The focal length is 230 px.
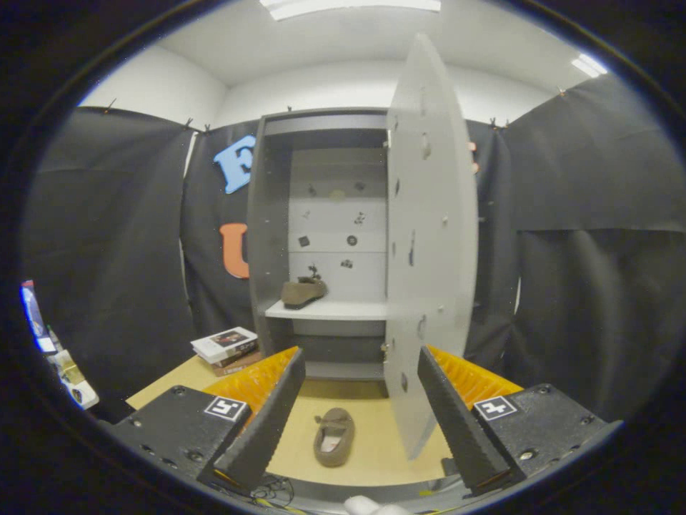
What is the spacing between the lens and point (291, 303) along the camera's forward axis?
62.6cm

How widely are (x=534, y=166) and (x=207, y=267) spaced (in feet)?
5.717

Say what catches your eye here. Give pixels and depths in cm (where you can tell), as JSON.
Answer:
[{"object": "grey shoe cabinet", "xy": [321, 237], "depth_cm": 83.2}, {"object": "tan table", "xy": [379, 446]}, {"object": "pale shelf", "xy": [329, 310], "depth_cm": 64.3}, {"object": "strip light", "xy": [349, 0]}]

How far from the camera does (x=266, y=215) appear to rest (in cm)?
62.7

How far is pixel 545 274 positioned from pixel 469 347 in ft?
1.912

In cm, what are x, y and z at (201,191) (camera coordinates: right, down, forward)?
(-76.5, -40.4, 101.0)

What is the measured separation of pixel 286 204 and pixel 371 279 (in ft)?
1.435

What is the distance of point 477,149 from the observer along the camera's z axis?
925mm

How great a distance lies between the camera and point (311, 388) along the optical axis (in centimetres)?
66.2

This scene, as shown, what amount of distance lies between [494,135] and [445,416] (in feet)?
4.738

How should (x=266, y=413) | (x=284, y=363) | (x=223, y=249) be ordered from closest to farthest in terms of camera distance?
1. (x=266, y=413)
2. (x=284, y=363)
3. (x=223, y=249)

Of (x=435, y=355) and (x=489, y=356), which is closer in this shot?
(x=435, y=355)

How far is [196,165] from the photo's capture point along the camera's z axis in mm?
998

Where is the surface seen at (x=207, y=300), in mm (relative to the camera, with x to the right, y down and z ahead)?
(-721, 257, 1046)

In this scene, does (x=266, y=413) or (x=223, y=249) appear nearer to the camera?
(x=266, y=413)

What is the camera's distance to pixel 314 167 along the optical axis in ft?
2.702

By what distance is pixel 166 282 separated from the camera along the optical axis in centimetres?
87.2

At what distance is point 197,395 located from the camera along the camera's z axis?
6.6 centimetres
